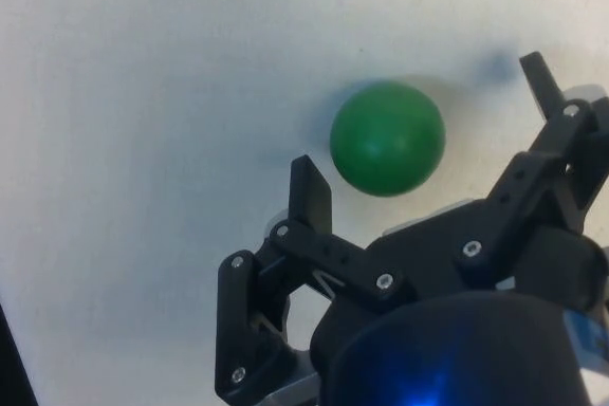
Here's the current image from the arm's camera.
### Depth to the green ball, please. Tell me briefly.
22.6 centimetres or so.

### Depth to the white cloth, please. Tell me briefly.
25.7 centimetres or so.

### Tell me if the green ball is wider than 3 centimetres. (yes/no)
Yes

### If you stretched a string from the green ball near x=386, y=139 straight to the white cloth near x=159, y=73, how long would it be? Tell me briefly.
9.8 centimetres or so.

